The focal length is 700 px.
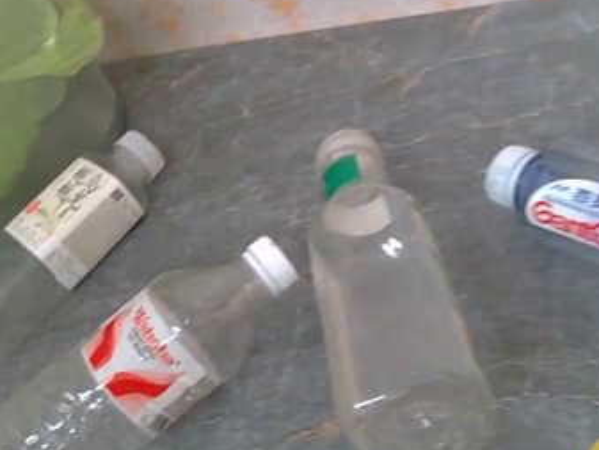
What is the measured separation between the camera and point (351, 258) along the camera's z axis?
341mm

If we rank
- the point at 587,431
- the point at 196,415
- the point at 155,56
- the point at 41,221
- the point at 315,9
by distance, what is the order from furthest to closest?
the point at 155,56, the point at 315,9, the point at 41,221, the point at 196,415, the point at 587,431

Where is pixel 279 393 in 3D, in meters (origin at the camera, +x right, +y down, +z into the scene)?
(-0.011, 0.091, 0.380)

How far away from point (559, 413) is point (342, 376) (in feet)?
0.327

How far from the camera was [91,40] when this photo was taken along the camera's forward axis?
54.6cm

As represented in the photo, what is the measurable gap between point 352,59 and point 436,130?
4.94 inches

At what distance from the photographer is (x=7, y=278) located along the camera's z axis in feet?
1.553

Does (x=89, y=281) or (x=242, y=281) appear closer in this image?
(x=242, y=281)

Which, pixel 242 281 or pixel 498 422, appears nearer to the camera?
pixel 498 422

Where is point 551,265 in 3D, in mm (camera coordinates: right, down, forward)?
(127, 20, 365)

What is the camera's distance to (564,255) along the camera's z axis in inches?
14.43

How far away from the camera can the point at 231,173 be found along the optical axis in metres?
0.523

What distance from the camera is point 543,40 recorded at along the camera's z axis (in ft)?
1.575

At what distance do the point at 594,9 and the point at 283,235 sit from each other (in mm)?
257

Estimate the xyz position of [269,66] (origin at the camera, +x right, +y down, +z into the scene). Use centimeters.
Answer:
(-2.7, -13.7, 59.9)

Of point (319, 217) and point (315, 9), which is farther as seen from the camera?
point (315, 9)

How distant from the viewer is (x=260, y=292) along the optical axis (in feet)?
1.266

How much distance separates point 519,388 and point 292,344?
0.125m

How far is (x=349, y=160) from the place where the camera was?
1.337 feet

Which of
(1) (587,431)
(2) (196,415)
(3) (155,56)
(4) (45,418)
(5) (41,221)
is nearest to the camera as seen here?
(1) (587,431)

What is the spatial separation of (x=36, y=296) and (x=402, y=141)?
10.98 inches

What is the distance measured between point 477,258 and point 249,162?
7.90 inches

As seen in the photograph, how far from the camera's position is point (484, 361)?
346mm
